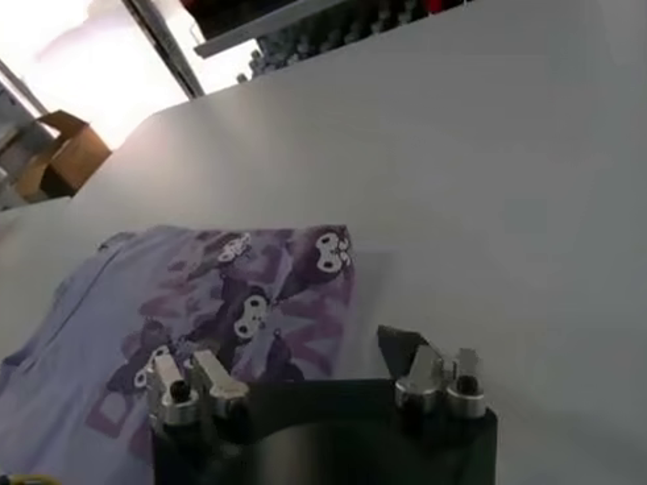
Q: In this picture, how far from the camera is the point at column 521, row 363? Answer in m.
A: Looks like 0.187 m.
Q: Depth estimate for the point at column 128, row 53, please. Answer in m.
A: It's roughly 2.070 m from the lens.
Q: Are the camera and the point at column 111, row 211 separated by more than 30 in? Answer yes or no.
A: no
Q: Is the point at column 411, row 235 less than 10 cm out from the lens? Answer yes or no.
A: no
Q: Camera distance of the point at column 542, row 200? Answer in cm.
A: Looks like 23.8 cm.
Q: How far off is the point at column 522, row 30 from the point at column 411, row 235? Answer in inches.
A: It comes to 8.5 in.
